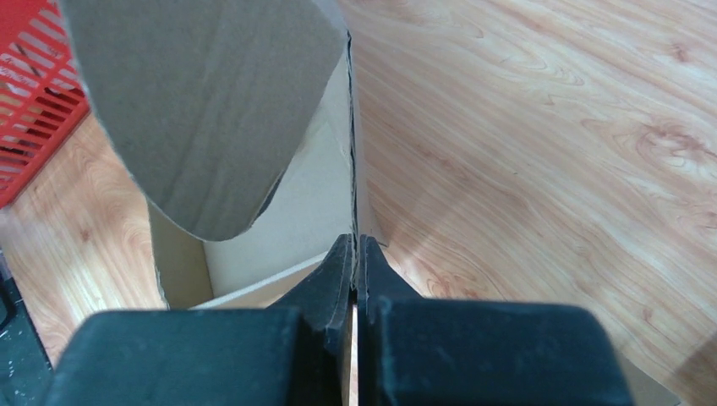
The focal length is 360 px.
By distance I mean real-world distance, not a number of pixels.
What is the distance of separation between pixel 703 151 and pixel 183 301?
0.437 meters

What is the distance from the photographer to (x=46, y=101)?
1.439 ft

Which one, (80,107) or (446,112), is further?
(80,107)

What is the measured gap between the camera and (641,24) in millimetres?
284

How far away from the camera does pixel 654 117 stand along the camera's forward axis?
0.267m

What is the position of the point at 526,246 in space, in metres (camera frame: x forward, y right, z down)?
(0.276, 0.131, 0.035)

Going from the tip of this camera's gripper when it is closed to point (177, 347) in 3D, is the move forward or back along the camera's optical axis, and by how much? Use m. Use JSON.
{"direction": "back", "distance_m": 0.117}

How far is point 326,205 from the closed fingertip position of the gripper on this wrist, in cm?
18.9

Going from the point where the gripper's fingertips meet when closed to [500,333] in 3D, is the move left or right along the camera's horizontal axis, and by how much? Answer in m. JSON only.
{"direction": "right", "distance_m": 0.019}

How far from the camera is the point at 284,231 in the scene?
345 millimetres

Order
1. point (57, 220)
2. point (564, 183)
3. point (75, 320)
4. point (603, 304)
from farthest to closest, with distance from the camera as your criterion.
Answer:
1. point (57, 220)
2. point (75, 320)
3. point (564, 183)
4. point (603, 304)

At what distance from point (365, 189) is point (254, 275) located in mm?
135

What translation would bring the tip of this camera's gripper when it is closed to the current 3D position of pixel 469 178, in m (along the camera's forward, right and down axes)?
(0.152, 0.101, -0.037)

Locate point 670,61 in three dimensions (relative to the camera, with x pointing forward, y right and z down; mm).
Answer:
(272, 239, -106)

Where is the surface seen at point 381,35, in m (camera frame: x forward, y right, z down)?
(0.361, 0.027, -0.165)

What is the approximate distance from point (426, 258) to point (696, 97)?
0.748 ft

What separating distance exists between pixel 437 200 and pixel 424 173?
2.7 cm

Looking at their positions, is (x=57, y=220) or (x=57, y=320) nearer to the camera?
(x=57, y=320)

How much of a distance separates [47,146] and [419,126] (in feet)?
1.573

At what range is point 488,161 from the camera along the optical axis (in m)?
0.299

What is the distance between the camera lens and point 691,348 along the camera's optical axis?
0.758 ft

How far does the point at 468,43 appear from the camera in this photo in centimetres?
32.9

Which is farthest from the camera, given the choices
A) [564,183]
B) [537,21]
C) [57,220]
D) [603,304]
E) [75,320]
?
[57,220]

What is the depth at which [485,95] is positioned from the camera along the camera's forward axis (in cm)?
31.3

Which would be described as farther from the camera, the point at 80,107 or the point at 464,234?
the point at 80,107

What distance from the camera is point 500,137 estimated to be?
0.301 m

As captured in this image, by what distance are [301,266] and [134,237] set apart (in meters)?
0.220
